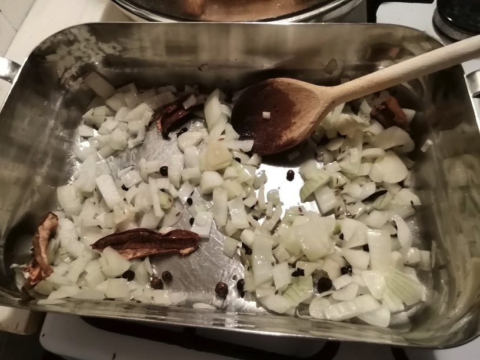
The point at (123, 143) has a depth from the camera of 14 inches.
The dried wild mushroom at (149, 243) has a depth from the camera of 13 inches.
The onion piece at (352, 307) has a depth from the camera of 11 inches.
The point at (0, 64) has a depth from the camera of 12 inches.
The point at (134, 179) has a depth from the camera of 14 inches.
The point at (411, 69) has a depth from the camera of 11 inches.
